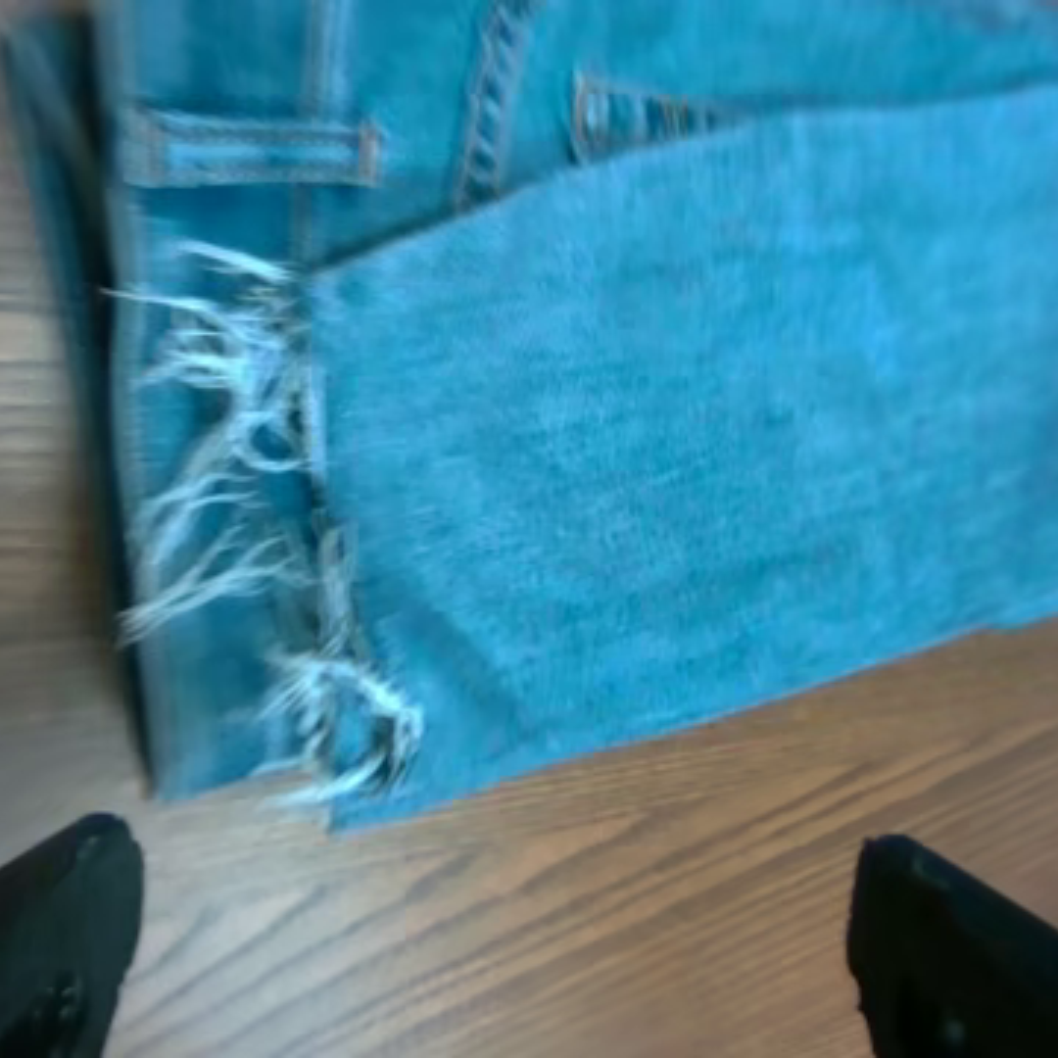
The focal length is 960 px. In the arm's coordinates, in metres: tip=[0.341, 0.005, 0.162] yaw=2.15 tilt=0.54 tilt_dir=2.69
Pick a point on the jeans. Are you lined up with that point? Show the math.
Jeans: at (712, 336)
Spot straight below the gripper: (231, 591)
Gap right in the image ≈ 0.132 m
Gap up in the image ≈ 0.056 m
Image right, in the arm's axes = (cos(yaw), sin(yaw)) = (cos(2.15), sin(2.15)) = (-0.547, 0.837)
Image up, in the arm's axes = (-sin(yaw), cos(yaw)) = (-0.837, -0.547)
Move = gap right × image right + gap up × image up = 0.132 × (-0.547, 0.837) + 0.056 × (-0.837, -0.547) = (-0.119, 0.080) m
Goal = tip + move = (0.341, 0.005) + (-0.119, 0.080) = (0.222, 0.085) m
Length of the move = √((-0.119)² + 0.080²) = 0.143 m
Lined up (within 0.02 m)? 0.143 ≥ 0.02, so no
